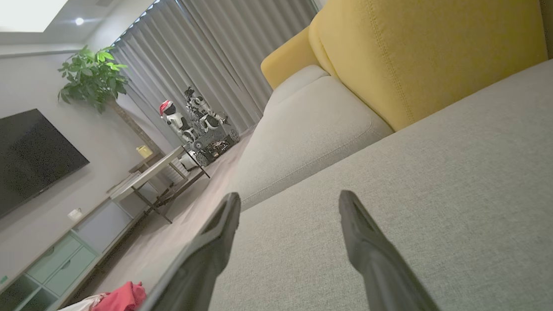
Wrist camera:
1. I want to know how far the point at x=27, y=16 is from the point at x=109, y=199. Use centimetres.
236.8
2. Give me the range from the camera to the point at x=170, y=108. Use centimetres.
376.9
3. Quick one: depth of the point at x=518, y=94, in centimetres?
32.1
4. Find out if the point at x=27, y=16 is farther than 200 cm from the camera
yes
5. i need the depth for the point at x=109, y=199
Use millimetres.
2425
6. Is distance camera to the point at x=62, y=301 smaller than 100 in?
yes
